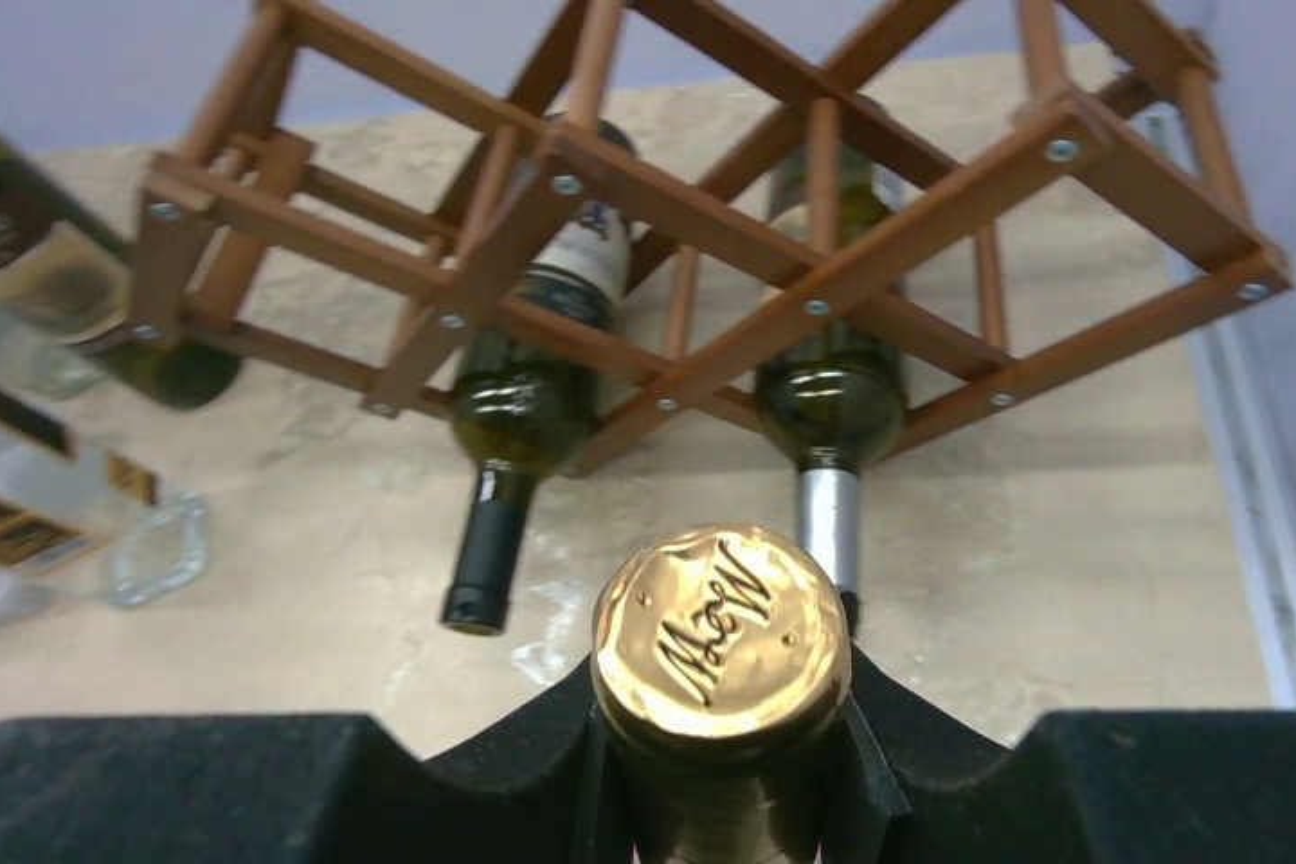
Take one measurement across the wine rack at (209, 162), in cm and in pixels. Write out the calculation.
True span ~ 41.1 cm
Edges: (139, 237), (1266, 237)
Span in the image = 1266 - 139 = 1127 px
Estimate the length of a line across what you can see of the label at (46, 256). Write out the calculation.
True span ~ 6.0 cm
Edges: (15, 313), (65, 222)
Span in the image = sqrt((65 - 15)**2 + (313 - 222)**2) = 104 px
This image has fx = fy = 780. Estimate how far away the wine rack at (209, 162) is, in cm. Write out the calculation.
Depth = focal length * true span / span in the image = 780 * 41.1 / 1127 = 28.4 cm
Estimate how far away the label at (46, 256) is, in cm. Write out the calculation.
Depth = focal length * true span / span in the image = 780 * 6.0 / 104 = 45.0 cm
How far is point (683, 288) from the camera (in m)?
0.40
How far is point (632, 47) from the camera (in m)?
0.61
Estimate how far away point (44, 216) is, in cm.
41.5
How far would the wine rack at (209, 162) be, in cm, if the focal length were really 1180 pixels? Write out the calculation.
Depth = focal length * true span / span in the image = 1180 * 41.1 / 1127 = 43.0 cm
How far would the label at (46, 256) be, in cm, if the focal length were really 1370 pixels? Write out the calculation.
Depth = focal length * true span / span in the image = 1370 * 6.0 / 104 = 79.0 cm
